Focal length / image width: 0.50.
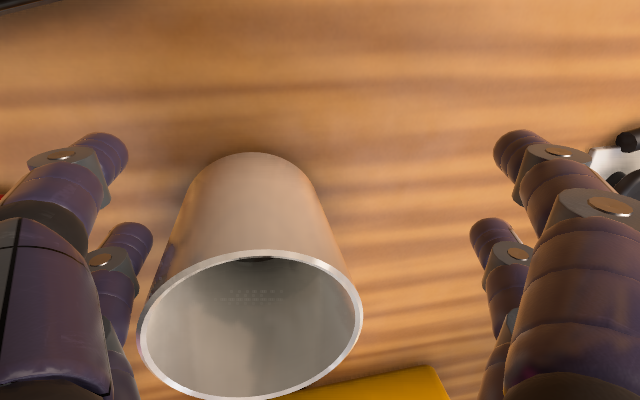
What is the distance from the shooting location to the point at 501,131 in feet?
0.742

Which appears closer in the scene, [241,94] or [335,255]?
[335,255]

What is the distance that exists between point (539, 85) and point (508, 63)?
1.20 inches

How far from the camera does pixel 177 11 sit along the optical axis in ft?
0.520

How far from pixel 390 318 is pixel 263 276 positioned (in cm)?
14.3

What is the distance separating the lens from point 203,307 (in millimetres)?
182

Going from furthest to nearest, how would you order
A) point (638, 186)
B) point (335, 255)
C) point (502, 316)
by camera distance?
1. point (638, 186)
2. point (335, 255)
3. point (502, 316)

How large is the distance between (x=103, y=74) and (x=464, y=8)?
0.194 metres

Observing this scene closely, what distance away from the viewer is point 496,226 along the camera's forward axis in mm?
154

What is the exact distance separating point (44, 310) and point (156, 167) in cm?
15.6

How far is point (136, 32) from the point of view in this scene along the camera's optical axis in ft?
0.523

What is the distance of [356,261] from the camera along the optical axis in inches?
10.25

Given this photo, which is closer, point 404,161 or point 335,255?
point 335,255

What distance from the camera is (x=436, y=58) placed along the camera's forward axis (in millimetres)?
193

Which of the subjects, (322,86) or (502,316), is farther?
(322,86)

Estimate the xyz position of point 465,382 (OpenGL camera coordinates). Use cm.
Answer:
(17.1, -21.5, -38.8)

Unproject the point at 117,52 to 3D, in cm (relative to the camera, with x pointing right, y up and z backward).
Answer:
(-9.9, 7.2, -16.2)

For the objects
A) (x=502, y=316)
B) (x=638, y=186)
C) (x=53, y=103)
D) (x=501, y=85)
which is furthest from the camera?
(x=638, y=186)

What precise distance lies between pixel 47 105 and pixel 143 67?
0.172 feet

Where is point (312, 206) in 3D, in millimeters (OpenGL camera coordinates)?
(-4, -3, -165)

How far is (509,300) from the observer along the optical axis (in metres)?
0.115

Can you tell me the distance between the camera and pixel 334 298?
0.560 ft

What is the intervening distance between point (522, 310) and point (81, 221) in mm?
107
